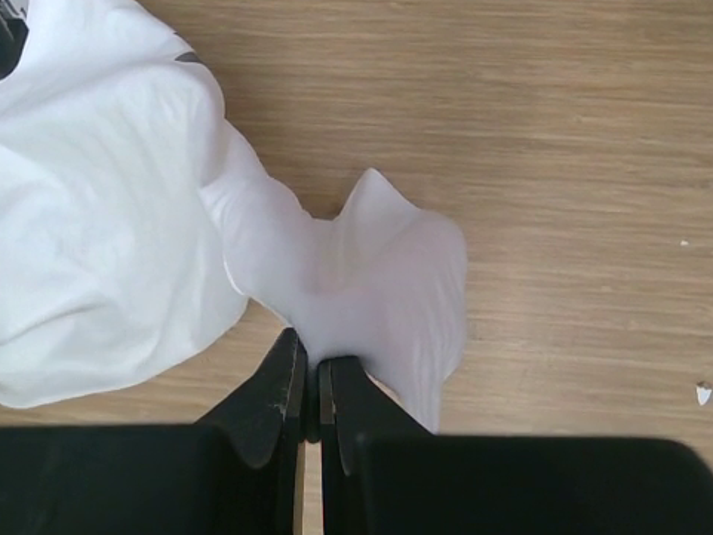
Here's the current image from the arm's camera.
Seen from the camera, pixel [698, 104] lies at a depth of 34.3 centimeters.
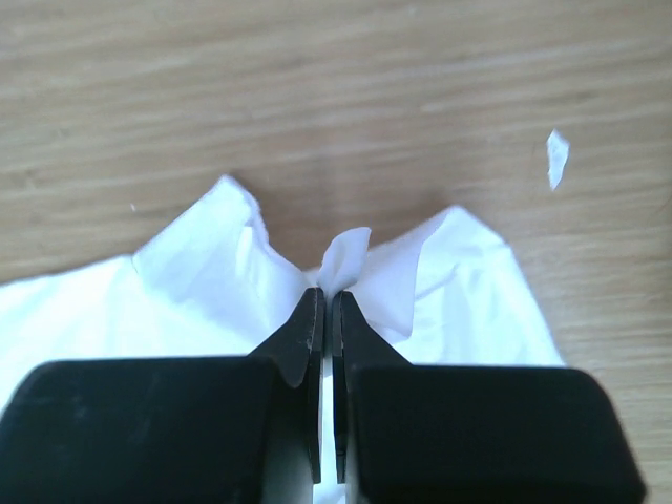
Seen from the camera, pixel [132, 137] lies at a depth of 24.2 centimeters.
